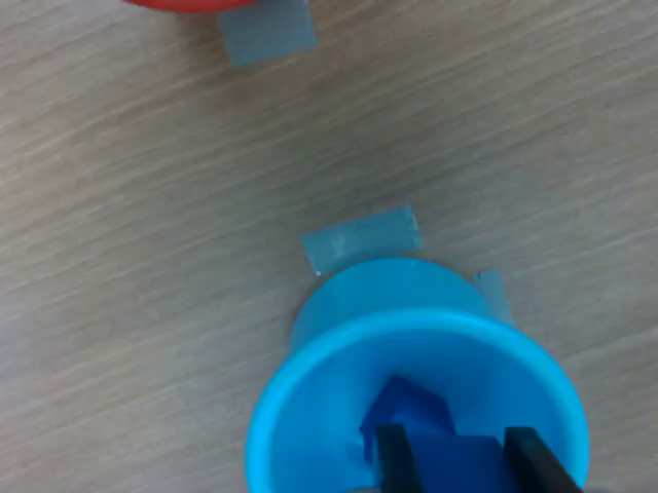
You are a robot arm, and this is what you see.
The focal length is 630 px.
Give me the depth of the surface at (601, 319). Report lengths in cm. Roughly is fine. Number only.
25
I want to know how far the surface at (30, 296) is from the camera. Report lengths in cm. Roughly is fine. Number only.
25
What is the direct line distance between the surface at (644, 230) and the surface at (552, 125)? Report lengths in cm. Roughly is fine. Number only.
5
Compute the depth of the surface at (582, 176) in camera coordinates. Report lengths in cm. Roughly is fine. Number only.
23
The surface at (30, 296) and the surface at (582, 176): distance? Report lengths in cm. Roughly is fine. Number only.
22
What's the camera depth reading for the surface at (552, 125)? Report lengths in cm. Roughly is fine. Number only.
23
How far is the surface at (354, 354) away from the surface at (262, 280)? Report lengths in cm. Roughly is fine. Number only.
5
